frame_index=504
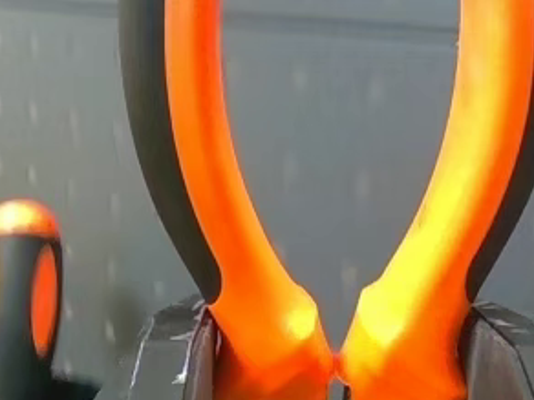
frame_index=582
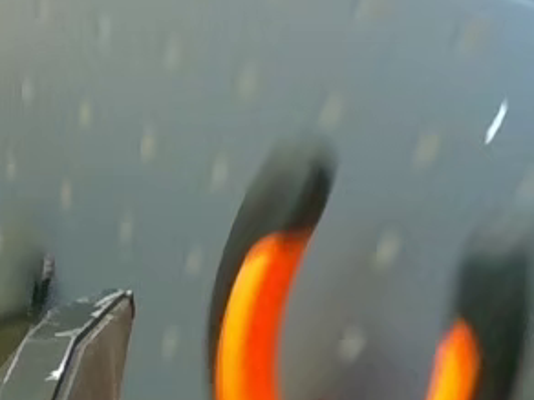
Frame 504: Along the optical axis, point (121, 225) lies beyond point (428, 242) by 13.8 centimetres.
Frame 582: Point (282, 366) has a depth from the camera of 18.2 centimetres.
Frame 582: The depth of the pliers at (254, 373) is 13.3 centimetres.
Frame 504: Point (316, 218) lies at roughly 20.4 centimetres from the camera.
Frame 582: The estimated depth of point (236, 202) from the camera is 18.8 centimetres.
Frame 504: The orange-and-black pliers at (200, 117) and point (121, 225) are 15.4 centimetres apart.
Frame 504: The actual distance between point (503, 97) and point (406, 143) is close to 7.5 centimetres.
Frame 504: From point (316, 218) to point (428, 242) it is 8.6 centimetres.
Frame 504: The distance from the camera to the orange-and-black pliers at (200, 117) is 10.9 centimetres.
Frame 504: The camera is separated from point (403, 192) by 18.6 centimetres.
